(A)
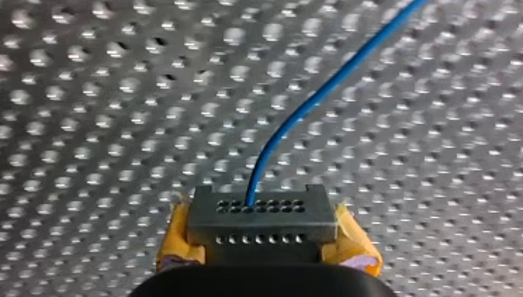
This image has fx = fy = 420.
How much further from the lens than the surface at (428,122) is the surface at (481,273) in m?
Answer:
0.083 meters
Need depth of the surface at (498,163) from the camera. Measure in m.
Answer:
0.274 meters
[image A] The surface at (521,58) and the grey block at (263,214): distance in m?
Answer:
0.193 meters
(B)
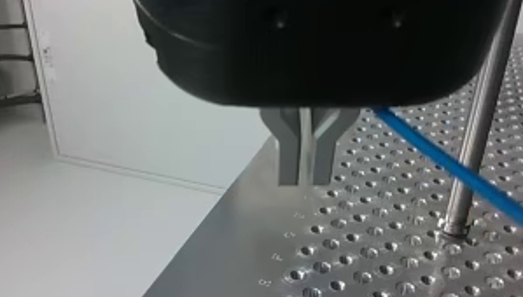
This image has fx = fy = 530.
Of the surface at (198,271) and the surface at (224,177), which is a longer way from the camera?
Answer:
the surface at (224,177)
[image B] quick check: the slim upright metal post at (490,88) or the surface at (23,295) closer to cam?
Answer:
the slim upright metal post at (490,88)
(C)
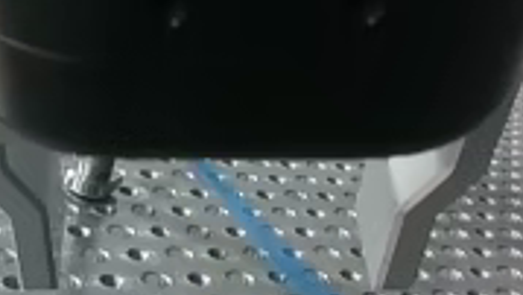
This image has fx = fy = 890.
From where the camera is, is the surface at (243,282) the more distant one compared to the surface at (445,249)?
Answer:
no
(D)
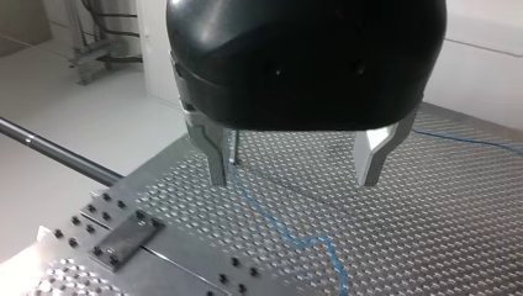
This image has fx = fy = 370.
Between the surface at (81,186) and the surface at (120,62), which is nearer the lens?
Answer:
the surface at (81,186)
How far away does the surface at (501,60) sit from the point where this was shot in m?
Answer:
1.219 meters
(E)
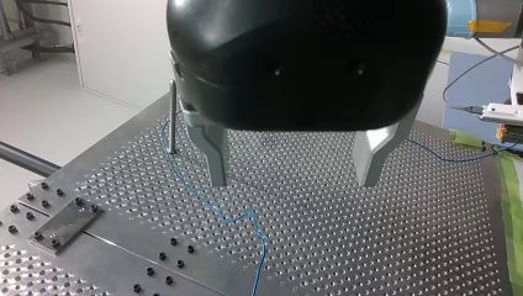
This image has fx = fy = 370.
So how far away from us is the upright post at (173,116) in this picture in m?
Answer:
0.696 meters
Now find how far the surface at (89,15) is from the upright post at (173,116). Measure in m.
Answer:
1.425 meters
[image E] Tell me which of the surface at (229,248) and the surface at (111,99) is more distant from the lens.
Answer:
the surface at (111,99)
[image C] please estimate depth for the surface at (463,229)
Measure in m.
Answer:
0.358 meters
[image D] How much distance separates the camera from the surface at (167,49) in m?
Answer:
1.908 meters
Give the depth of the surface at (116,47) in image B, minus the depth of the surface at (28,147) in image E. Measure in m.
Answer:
-0.222 meters
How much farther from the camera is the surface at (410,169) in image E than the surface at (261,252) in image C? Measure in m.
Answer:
0.557 meters
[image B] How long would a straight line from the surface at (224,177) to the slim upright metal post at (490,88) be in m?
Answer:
1.302 meters
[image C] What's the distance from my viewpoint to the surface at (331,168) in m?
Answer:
0.382 meters
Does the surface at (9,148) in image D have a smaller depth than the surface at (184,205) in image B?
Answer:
no
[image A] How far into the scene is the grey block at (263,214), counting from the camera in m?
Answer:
0.121 meters
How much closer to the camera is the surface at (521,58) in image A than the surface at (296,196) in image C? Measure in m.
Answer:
0.110 meters
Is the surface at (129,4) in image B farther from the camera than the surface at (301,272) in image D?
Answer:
yes
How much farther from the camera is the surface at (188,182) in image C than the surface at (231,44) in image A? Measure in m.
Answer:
0.105 meters
